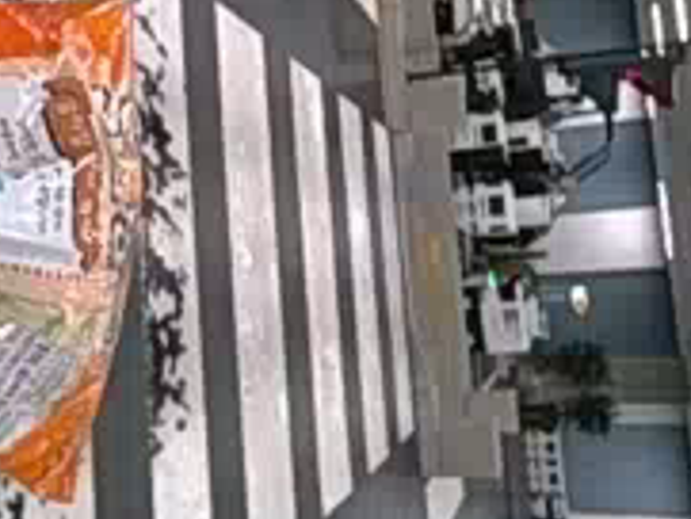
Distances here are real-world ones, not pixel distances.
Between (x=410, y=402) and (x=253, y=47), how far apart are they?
11.349 feet

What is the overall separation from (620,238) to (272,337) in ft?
40.448

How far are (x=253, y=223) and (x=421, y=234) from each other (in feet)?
12.271

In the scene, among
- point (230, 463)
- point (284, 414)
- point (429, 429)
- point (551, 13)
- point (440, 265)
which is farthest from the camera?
point (551, 13)

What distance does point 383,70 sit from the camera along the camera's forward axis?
6.428m

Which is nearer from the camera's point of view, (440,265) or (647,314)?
(440,265)

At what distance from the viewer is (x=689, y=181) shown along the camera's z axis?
450.77 inches

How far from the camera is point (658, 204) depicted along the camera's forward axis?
581.95 inches

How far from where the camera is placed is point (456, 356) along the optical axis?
24.383 feet

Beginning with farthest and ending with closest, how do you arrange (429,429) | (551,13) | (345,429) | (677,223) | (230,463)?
(551,13) → (677,223) → (429,429) → (345,429) → (230,463)

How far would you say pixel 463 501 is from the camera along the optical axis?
27.852 feet

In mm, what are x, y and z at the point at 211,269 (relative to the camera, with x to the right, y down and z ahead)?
(-488, 35, 2981)

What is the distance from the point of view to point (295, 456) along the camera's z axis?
372.8 cm

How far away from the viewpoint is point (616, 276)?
14.915 meters

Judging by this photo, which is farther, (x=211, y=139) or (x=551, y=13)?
(x=551, y=13)

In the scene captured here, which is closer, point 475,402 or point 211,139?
point 211,139

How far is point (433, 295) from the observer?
23.698 ft

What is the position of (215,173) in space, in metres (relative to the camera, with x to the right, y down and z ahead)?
(-0.494, -0.325, 3.099)

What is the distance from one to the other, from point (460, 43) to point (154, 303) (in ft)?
18.352

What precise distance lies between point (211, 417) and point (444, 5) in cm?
746.9

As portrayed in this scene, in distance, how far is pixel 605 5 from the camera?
14480 millimetres

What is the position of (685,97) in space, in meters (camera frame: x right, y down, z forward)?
(4.010, -2.000, 10.950)

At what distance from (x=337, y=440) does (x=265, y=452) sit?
1076 mm
